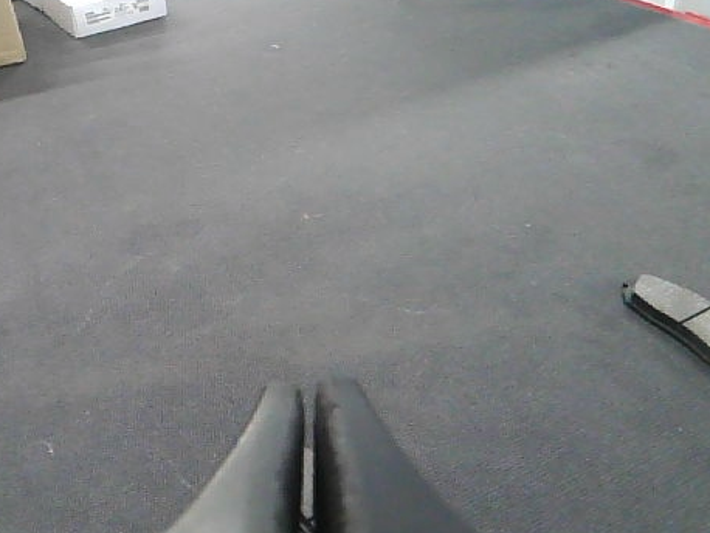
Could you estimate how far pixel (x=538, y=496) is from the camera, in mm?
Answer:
It's about 412 millimetres away.
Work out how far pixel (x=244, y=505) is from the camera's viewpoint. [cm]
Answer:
Around 8.1 centimetres.
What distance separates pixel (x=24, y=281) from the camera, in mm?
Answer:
Close to 576 millimetres.
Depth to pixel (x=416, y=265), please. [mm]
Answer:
About 578 millimetres.
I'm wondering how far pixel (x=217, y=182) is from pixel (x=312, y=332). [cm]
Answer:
It's about 23.3 centimetres.
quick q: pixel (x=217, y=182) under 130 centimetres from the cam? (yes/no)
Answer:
Yes
